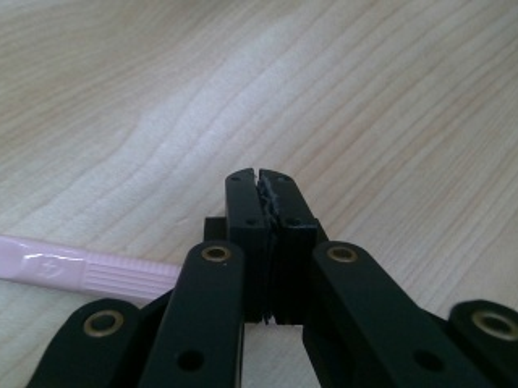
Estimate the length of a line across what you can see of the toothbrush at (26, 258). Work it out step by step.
True size ≈ 1.2 cm
Edge pixels: (23, 281), (30, 240)
Apparent size = sqrt((30 - 23)^2 + (281 - 240)^2) = 42 px
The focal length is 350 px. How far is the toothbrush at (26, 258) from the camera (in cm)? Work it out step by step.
Distance from the camera = focal length * true size / apparent size = 350 * 1.2 / 42 = 10.0 cm
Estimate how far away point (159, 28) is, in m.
0.128
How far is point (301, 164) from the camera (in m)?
0.127
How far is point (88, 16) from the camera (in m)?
0.124
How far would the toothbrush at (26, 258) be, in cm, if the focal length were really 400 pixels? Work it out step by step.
Distance from the camera = focal length * true size / apparent size = 400 * 1.2 / 42 = 11.4 cm
